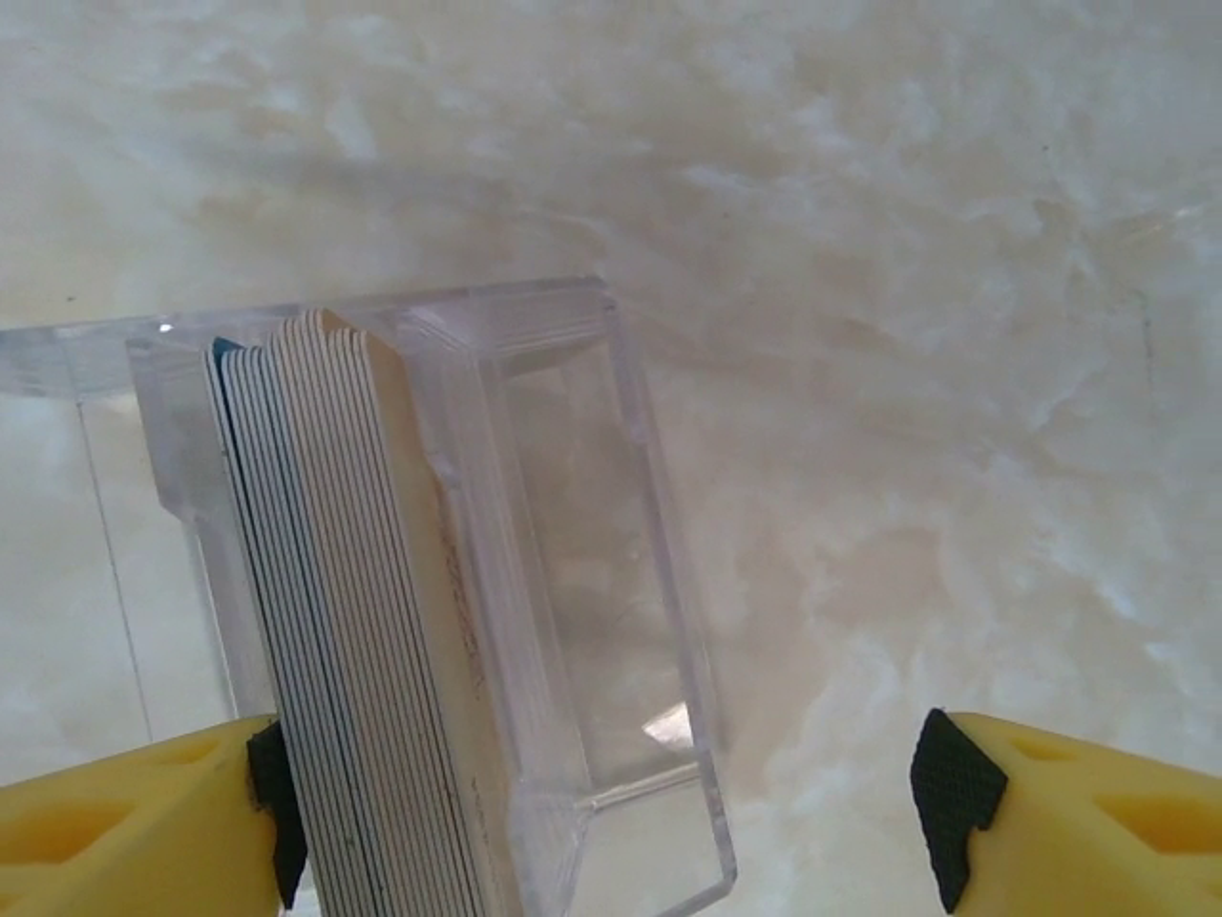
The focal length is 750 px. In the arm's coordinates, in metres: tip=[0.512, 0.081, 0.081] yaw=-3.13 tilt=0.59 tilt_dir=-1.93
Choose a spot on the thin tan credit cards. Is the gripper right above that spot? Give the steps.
Thin tan credit cards: at (363, 631)
Where the gripper would land: (536, 662)
Offset right in the image: about -0.030 m
Offset up in the image: about 0.015 m
Image right, in the arm's axes = (cos(yaw), sin(yaw)) = (cos(-3.13), sin(-3.13)) = (-1.000, -0.012)
Image up, in the arm's axes = (-sin(yaw), cos(yaw)) = (0.012, -1.000)
Move = offset right * image right + offset up * image up = -0.030 * (-1.000, -0.012) + 0.015 * (0.012, -1.000) = (0.030, -0.015) m
Target = tip + move = (0.512, 0.081) + (0.030, -0.015) = (0.542, 0.066) m
Length of the move = sqrt(0.030^2 + (-0.015)^2) = 0.034 m
Lined up (within 0.02 m)? 0.034 >= 0.02, so no
